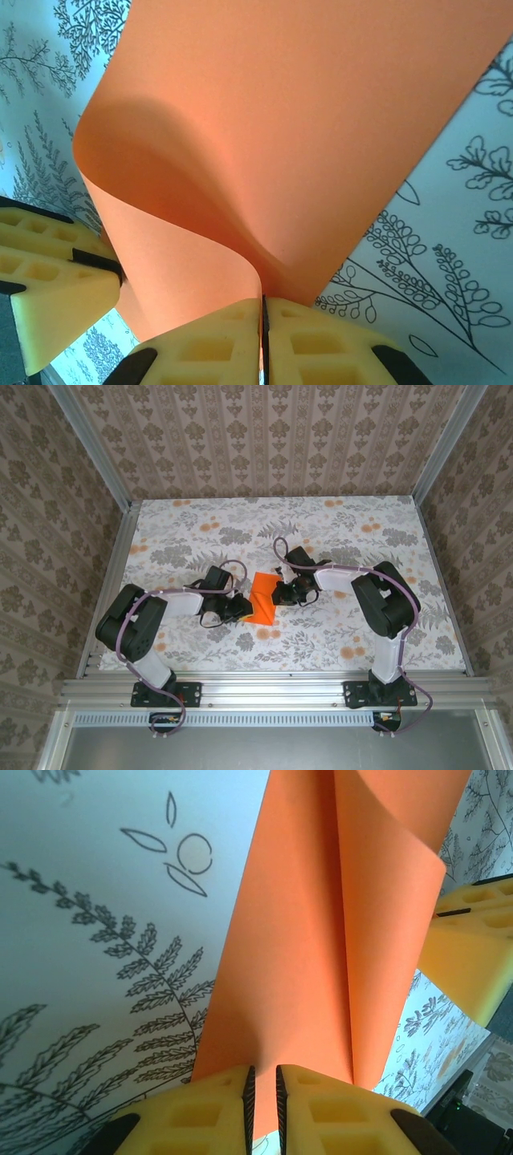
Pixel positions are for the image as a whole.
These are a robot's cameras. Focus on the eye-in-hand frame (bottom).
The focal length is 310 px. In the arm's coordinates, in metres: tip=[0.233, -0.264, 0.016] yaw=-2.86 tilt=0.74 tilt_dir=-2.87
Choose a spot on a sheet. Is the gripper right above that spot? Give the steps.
Sheet: at (304, 930)
Going straight down, the gripper lands at: (256, 1070)
Error right in the image ≈ 0.018 m
Error up in the image ≈ 0.041 m
Image right, in the arm's axes = (cos(yaw), sin(yaw)) = (cos(-2.86), sin(-2.86)) = (-0.961, -0.278)
Image up, in the arm's axes = (-sin(yaw), cos(yaw)) = (0.278, -0.961)
Move = error right * image right + error up * image up = 0.018 * (-0.961, -0.278) + 0.041 * (0.278, -0.961) = (-0.006, -0.044) m
Goal = tip + move = (0.233, -0.264) + (-0.006, -0.044) = (0.227, -0.308) m
Length of the move = sqrt((-0.006)^2 + (-0.044)^2) = 0.044 m
Lined up (within 0.02 m)? 0.044 >= 0.02, so no
